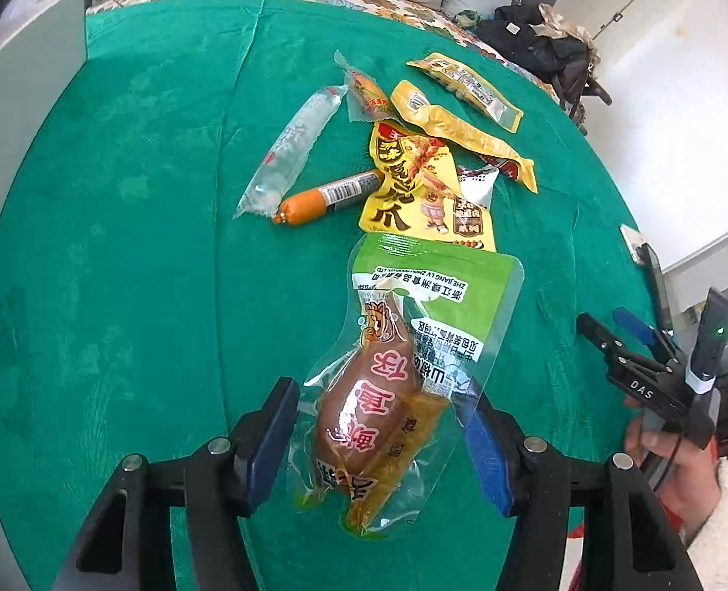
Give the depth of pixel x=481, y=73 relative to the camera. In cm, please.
40.6 cm
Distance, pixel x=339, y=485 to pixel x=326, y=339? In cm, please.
7.4 cm
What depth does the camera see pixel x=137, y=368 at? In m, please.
0.114 m
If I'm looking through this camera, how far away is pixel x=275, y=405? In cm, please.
9.2 cm
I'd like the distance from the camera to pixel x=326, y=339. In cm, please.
15.3 cm
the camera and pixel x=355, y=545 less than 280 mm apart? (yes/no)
yes
